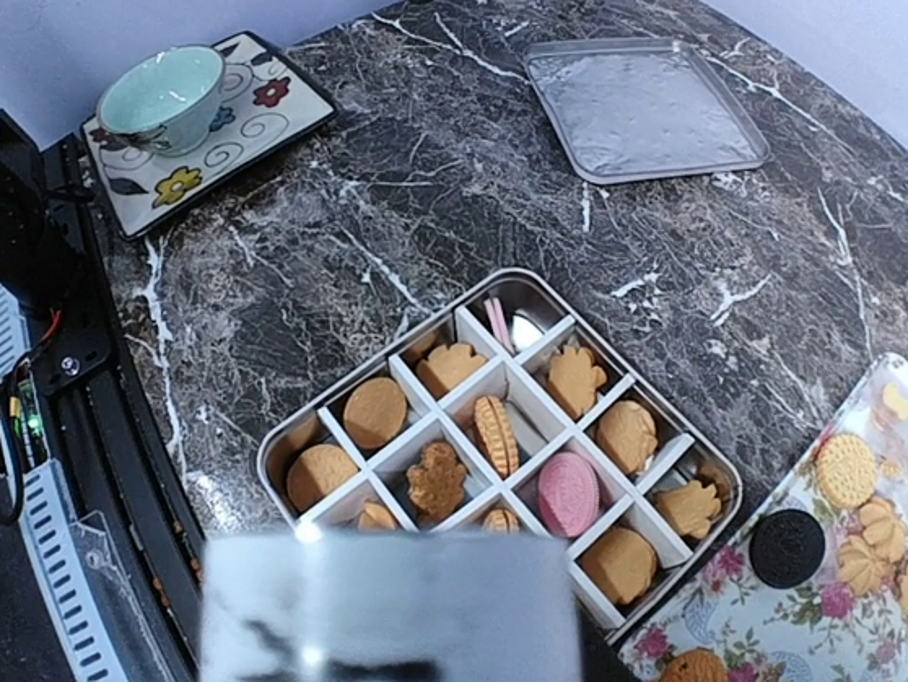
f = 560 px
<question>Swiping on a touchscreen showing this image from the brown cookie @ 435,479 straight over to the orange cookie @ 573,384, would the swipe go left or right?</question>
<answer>Right.</answer>
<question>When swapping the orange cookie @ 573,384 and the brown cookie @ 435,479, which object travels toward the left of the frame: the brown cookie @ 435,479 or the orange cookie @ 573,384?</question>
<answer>The orange cookie.</answer>
